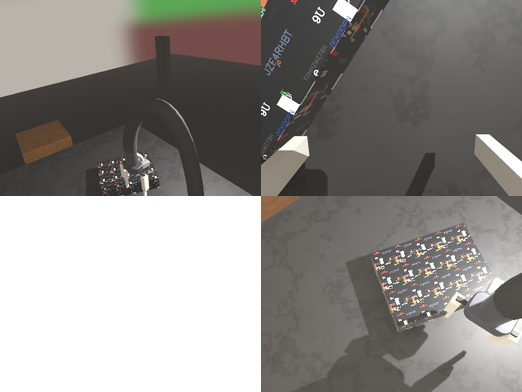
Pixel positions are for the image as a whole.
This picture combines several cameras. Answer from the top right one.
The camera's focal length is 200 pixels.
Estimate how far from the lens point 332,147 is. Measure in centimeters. approx. 17.2 cm
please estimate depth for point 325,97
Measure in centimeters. approx. 15.2 cm
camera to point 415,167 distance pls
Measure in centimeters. approx. 17.4 cm
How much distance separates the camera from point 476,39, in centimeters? approx. 15.2 cm
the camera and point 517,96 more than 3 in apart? yes
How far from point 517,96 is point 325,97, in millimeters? approx. 152 mm
